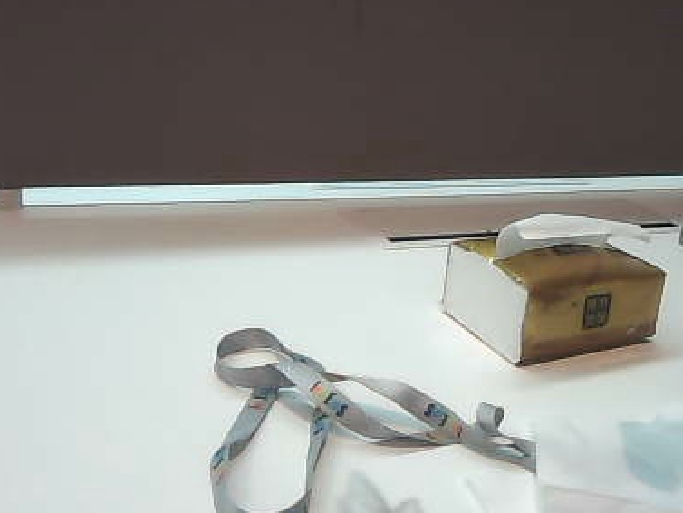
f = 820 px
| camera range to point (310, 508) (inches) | 16.0 |
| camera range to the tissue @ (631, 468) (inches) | 17.9 |
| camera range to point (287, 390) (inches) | 19.8 |
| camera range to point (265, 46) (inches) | 30.8 |
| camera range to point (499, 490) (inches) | 17.0 |
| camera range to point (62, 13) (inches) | 27.9 |
